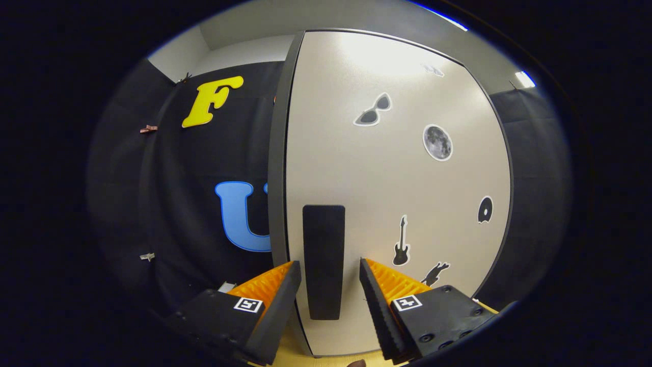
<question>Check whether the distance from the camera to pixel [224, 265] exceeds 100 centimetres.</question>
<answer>No.</answer>
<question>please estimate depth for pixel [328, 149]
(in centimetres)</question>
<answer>14.2 centimetres.</answer>
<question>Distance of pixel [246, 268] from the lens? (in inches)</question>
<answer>22.1 inches.</answer>
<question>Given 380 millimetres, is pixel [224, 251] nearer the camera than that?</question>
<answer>No.</answer>
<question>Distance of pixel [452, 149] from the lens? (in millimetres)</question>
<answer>155 millimetres.</answer>
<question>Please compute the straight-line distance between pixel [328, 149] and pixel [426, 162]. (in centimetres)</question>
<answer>10.3 centimetres.</answer>
